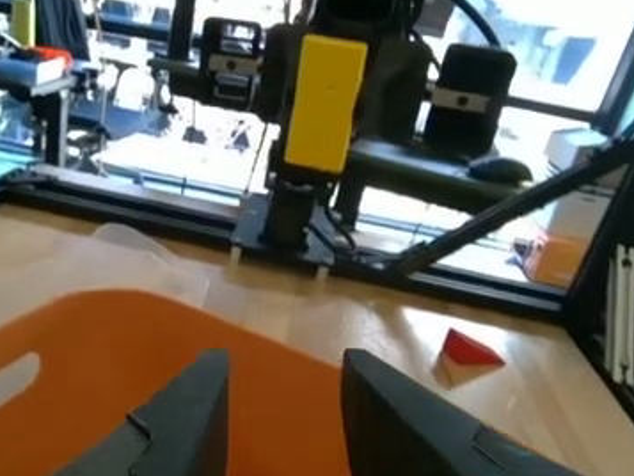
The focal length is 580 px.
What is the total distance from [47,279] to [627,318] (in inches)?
25.09

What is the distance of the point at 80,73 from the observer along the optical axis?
228.6cm

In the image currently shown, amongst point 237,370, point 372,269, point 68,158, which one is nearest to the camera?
point 237,370

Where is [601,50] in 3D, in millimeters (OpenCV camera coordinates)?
(1522, -1013, 3454)

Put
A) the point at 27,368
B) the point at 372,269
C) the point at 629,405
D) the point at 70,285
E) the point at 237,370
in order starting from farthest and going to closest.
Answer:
the point at 372,269, the point at 629,405, the point at 70,285, the point at 237,370, the point at 27,368

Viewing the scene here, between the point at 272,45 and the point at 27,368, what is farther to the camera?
the point at 272,45

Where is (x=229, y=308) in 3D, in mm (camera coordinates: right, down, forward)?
(-94, 75, 606)

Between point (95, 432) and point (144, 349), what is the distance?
6.3cm

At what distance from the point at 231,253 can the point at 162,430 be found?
25.67 inches

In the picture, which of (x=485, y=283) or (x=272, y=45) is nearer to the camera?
(x=272, y=45)

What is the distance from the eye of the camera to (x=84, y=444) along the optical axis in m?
0.333

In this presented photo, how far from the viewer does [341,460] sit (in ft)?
1.051

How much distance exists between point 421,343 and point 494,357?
0.241 feet

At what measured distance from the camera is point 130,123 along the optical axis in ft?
10.454

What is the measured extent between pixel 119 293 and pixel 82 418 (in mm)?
80

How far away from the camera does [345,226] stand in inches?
30.66

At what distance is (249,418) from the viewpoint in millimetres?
330

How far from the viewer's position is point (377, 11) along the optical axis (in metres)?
0.363

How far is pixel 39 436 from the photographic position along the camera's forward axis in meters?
0.301

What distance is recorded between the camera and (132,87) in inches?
129.88

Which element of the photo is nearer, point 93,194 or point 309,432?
point 309,432

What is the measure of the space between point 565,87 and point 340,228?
10.417 ft

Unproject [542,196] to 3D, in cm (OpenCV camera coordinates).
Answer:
(25.4, -4.6, 70.8)
